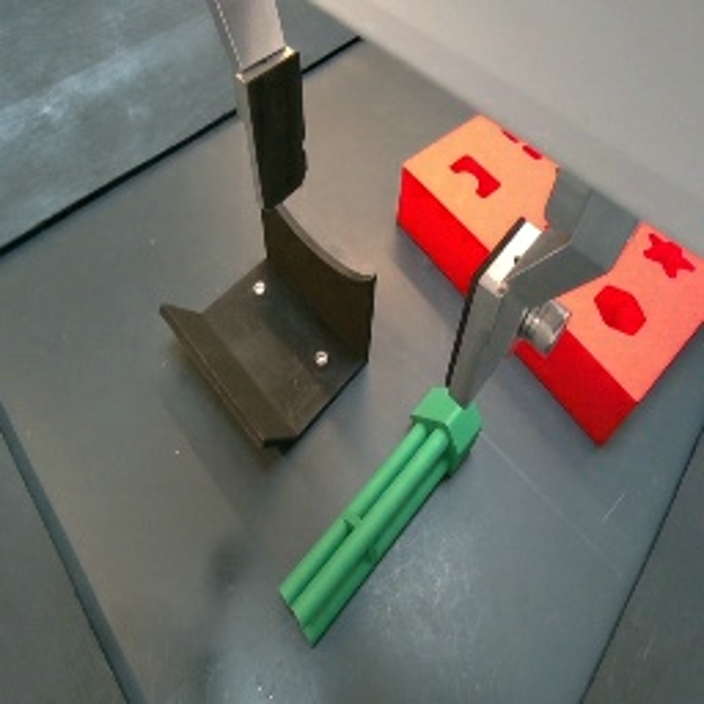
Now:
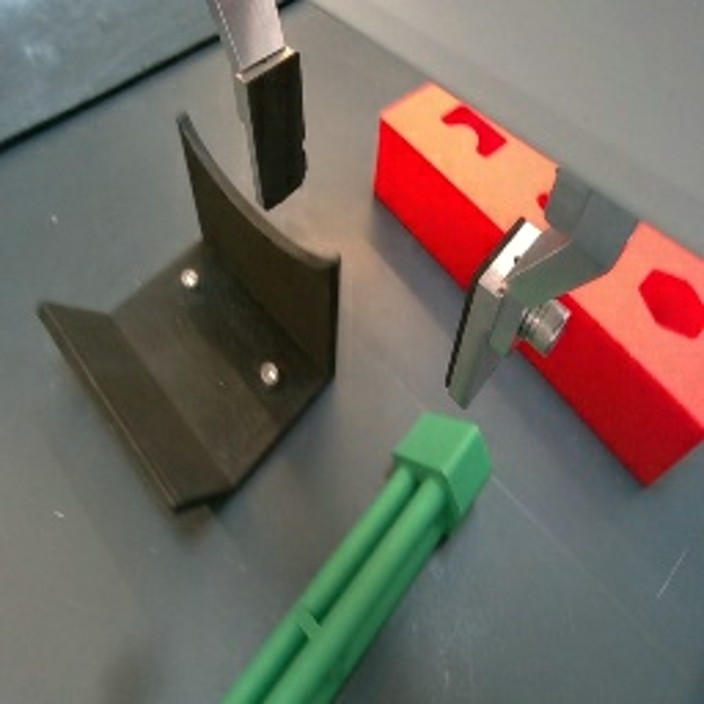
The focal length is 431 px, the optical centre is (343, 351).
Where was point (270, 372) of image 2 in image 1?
[322, 357]
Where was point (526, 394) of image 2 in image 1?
[512, 378]
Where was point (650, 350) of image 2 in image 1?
[598, 344]
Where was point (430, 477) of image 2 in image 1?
[437, 428]
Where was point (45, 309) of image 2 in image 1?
[165, 308]
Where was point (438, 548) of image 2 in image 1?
[443, 483]
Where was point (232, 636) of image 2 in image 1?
[299, 535]
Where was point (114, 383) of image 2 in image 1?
[215, 361]
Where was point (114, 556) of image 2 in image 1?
[215, 481]
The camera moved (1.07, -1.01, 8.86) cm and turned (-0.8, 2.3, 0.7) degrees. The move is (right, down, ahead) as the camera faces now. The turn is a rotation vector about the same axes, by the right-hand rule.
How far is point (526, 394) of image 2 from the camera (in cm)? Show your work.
In image 1: (512, 378)
Lens distortion: small, but non-square pixels can throw off triangulation
Depth by eye ~ 25.7 cm
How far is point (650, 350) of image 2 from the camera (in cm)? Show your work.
In image 1: (598, 344)
Lens distortion: small
Corrected for the turn = (598, 344) rotated by (0.8, -2.3, -0.7) degrees = (575, 335)
Shift in x = 575 - 650 = -75 px
Pixels from centre = 575 - 343 = 232 px
Depth = (focal length * move right - pixels from centre * move ahead) / shift = (431 * 1.07 - 232 * 8.86) / (-75) = (461.17 - 2055.52) / (-75) = -1594.35 / (-75) = 21.3 cm
